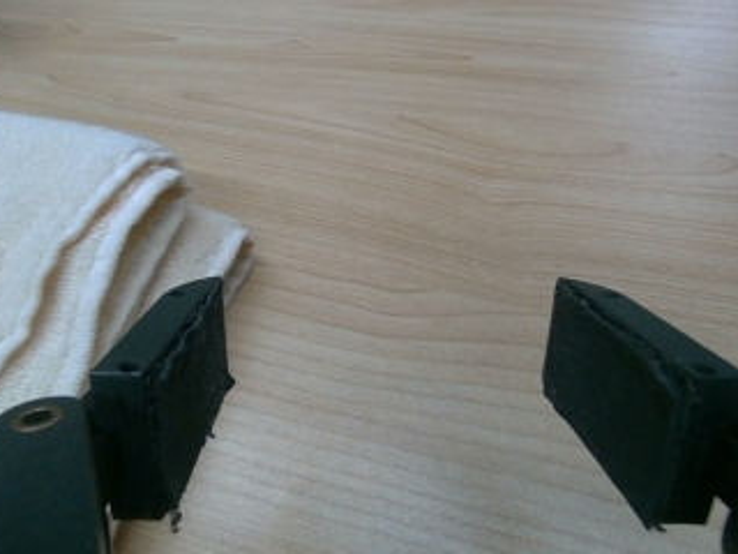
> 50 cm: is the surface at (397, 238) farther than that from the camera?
no
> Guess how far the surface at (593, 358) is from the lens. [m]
0.085 m
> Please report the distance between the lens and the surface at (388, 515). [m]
0.131 m
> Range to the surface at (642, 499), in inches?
2.9 in
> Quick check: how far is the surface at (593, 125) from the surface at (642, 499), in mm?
190 mm
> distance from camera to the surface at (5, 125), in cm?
15.5 cm
